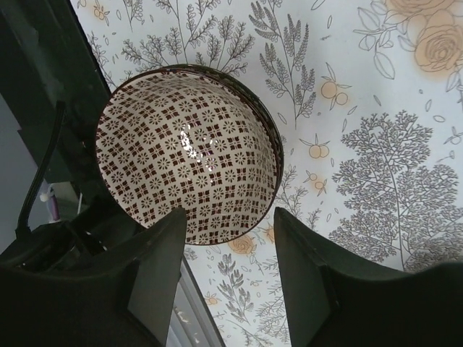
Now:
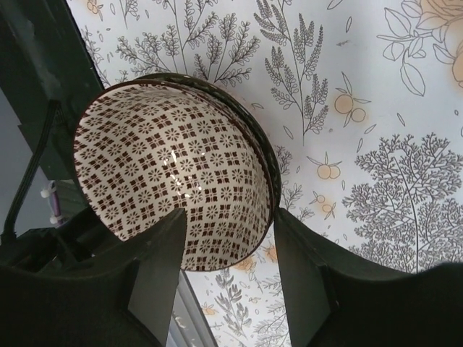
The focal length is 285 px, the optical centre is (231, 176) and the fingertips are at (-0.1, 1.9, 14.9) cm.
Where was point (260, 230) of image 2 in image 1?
[268, 197]
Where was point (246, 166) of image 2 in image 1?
[248, 148]
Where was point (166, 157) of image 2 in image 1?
[173, 146]
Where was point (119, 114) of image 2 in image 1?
[135, 104]
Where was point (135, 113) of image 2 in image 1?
[148, 104]
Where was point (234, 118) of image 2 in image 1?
[244, 98]
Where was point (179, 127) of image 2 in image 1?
[186, 117]
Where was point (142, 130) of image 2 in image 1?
[152, 121]
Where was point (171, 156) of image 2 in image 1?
[177, 145]
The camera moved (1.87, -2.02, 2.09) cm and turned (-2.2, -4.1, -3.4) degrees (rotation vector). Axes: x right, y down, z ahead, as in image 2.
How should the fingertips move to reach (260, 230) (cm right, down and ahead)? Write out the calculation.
In image 1: (268, 197)
Lens distortion: small
Without the rotation = (268, 197) rotated by (2.2, 4.1, 3.4) degrees = (288, 189)
Disparity in y = 189 - 230 = -41 px
Pixels from centre = 189 - 176 = 13 px
Depth = (focal length * move down - pixels from centre * move ahead) / disparity = (285 * (-2.02) - 13 * 2.09) / (-41) = (-575.7 - 27.17) / (-41) = -602.87 / (-41) = 14.7 cm
Right of the camera = (x - centre x) * depth / focal length = (260 - 231) * 14.7 / 285 = 1.5 cm
Down from the camera = (y - centre y) * depth / focal length = (230 - 176) * 14.7 / 285 = 2.8 cm
Offset = (right, down, depth) - fingertips = (1.5, 2.8, 14.7) - (-0.1, 1.9, 14.9) = (1.6, 0.9, -0.2) cm
If I closed now, would that point be between the fingertips? yes
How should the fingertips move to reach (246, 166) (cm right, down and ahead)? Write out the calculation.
In image 1: (248, 148)
Lens distortion: small
Without the rotation = (248, 148) rotated by (2.2, 4.1, 3.4) degrees = (271, 138)
Disparity in y = 138 - 166 = -28 px
Pixels from centre = 138 - 176 = -38 px
Depth = (focal length * move down - pixels from centre * move ahead) / disparity = (285 * (-2.02) - (-38) * 2.09) / (-28) = (-575.7 - (-79.42)) / (-28) = -496.28 / (-28) = 17.7 cm
Right of the camera = (x - centre x) * depth / focal length = (246 - 231) * 17.7 / 285 = 0.9 cm
Down from the camera = (y - centre y) * depth / focal length = (166 - 176) * 17.7 / 285 = -0.6 cm
Offset = (right, down, depth) - fingertips = (0.9, -0.6, 17.7) - (-0.1, 1.9, 14.9) = (1.0, -2.5, 2.8) cm
If I closed now, would that point be between the fingertips? no
